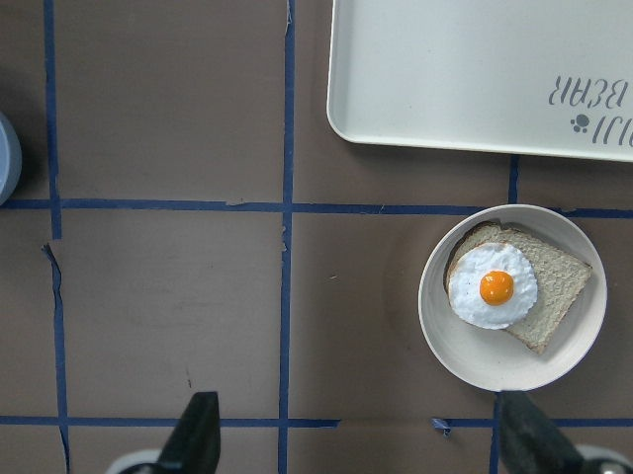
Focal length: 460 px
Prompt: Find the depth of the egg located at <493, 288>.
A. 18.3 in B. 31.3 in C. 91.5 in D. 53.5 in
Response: A

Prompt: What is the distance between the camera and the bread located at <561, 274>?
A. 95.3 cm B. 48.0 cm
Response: B

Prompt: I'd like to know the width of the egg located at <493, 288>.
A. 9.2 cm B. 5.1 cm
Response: A

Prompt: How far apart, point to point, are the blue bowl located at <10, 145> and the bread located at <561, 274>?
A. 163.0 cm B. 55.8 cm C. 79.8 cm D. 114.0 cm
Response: B

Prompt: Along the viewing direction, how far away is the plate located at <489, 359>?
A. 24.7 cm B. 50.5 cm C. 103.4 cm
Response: B

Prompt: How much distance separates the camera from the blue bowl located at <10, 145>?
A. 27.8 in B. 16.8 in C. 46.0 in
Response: B

